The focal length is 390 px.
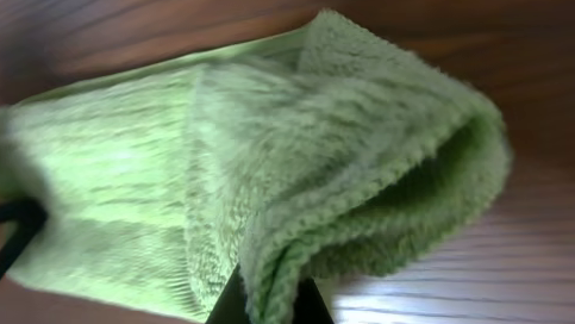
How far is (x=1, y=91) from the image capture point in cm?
24.8

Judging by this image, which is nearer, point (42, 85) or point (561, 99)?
point (561, 99)

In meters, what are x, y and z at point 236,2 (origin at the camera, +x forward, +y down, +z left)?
(0.160, -0.068, 0.022)

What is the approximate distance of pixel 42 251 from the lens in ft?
0.740

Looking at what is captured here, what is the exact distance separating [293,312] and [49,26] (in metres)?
0.235

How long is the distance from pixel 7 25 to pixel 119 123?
5.17 inches

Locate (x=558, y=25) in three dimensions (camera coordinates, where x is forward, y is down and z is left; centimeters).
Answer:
(11.3, -4.0, -7.9)

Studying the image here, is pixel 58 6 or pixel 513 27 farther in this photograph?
pixel 58 6

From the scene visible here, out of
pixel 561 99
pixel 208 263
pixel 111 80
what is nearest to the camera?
pixel 561 99

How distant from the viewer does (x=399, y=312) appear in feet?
0.470

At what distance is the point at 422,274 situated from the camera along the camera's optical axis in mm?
138

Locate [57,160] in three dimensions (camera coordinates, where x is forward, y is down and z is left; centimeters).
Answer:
(20.9, -0.1, 12.9)

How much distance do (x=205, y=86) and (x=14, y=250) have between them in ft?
0.492

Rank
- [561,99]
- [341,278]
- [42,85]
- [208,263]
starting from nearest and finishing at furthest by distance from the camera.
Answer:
[561,99] → [341,278] → [208,263] → [42,85]

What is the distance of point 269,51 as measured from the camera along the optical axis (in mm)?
155

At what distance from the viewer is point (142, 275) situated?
192 mm

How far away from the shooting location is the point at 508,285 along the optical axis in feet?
0.415

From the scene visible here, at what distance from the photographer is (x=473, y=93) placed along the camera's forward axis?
0.399 feet

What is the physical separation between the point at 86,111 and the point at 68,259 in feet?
0.284

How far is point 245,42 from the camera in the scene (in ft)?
0.525

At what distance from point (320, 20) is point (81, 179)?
15.4 cm

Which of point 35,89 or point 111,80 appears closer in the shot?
point 111,80

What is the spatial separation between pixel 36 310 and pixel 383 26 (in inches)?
10.79
